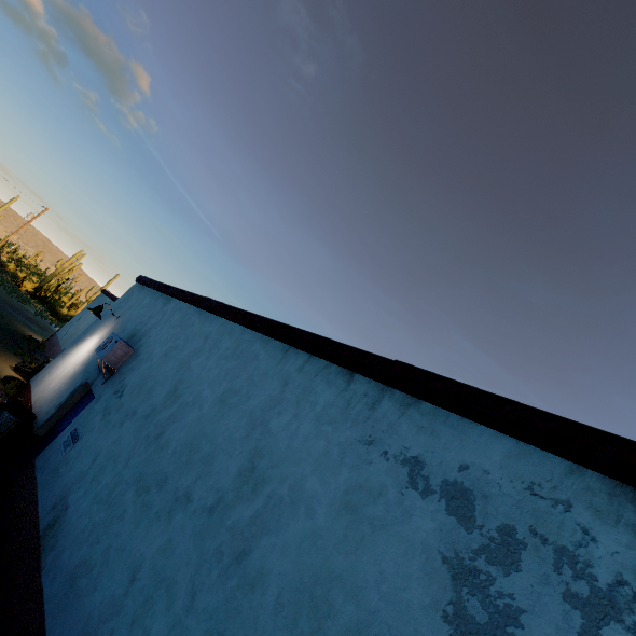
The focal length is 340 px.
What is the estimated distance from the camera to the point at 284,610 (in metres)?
2.60

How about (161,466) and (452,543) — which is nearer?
(452,543)

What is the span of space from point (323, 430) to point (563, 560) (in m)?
2.08

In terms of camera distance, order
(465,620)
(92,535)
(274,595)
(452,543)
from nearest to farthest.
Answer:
(465,620) < (452,543) < (274,595) < (92,535)

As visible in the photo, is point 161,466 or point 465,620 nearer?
point 465,620

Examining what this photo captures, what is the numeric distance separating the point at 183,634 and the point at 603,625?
9.92 ft

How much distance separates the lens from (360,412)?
3464mm

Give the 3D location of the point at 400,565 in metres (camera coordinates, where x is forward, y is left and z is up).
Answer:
(2.41, -0.59, -1.77)

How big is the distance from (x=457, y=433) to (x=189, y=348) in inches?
195

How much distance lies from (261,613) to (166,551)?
4.62 ft

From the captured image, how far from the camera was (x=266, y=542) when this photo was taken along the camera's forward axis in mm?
3032

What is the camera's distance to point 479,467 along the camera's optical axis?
2.58 metres

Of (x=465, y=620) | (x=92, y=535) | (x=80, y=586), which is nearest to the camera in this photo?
(x=465, y=620)

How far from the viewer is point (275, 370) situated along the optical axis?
4.61m

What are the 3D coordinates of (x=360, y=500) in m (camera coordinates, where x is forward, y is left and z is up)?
(2.86, -0.36, -1.54)

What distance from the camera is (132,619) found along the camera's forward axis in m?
3.20

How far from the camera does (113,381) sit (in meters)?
7.02

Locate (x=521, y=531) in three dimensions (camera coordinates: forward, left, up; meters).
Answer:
(2.20, -1.32, -1.40)

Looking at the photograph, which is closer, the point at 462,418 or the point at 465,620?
the point at 465,620

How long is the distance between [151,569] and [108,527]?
1145 mm

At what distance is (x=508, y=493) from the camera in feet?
7.81

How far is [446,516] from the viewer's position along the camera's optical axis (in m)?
2.47

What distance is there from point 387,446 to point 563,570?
1.39 metres
